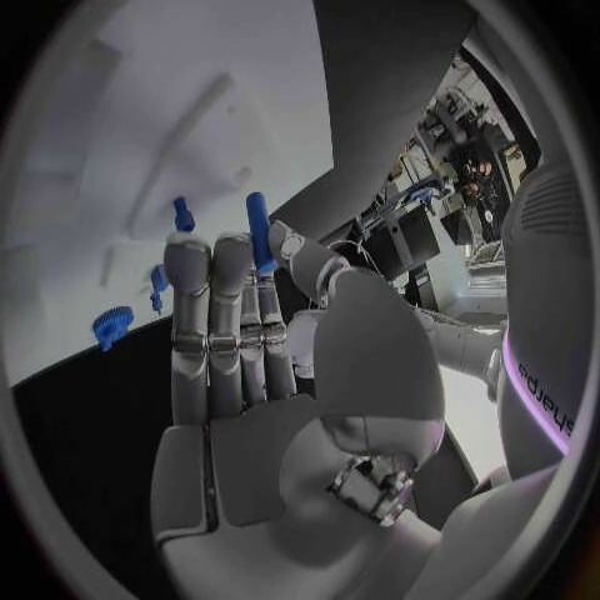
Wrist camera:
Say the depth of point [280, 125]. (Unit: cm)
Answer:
9.5
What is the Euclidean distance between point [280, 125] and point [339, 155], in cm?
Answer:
11.2
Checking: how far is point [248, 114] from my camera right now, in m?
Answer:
0.075
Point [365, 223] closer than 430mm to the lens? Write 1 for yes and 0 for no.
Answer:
0
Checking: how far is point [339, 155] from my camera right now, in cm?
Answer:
17.5
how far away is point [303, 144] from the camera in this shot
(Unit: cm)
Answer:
12.5
